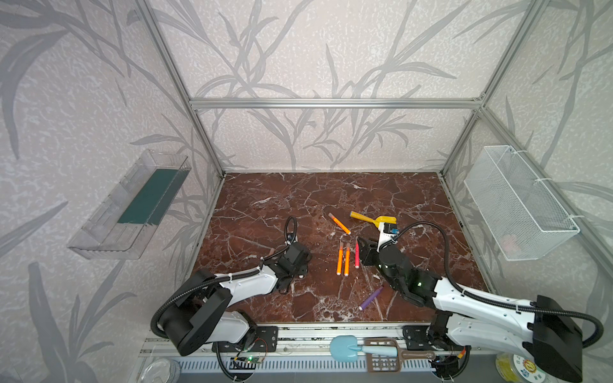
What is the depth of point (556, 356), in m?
0.407
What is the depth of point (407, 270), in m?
0.589
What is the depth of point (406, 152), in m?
1.203
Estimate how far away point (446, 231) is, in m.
1.013
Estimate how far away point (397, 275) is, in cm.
60.4
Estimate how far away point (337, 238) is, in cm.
99.0
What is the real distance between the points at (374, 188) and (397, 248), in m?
0.590
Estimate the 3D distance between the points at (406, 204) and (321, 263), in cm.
49.4
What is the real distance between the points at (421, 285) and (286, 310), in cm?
47.1
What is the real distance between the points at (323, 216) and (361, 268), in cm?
28.3
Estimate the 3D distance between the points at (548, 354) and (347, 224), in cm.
69.8
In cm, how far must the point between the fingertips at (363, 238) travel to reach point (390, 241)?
14.0
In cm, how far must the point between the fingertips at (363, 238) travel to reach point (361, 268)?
17.2
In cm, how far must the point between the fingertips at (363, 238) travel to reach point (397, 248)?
20.3
